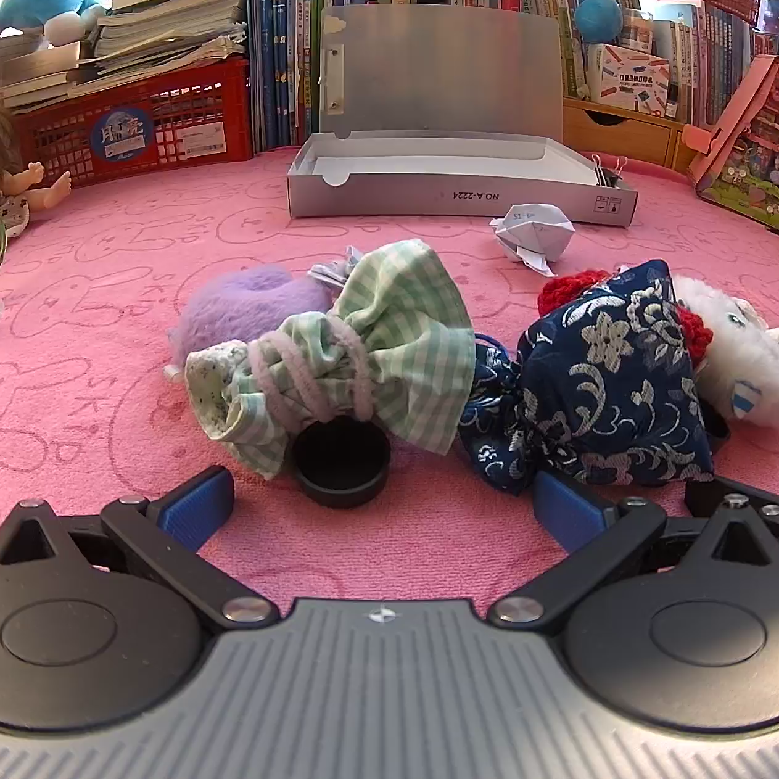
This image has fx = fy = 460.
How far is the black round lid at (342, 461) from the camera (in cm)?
16.0
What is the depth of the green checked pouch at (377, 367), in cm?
15.4
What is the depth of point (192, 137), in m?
0.525
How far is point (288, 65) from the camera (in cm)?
49.8
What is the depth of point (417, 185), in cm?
34.0
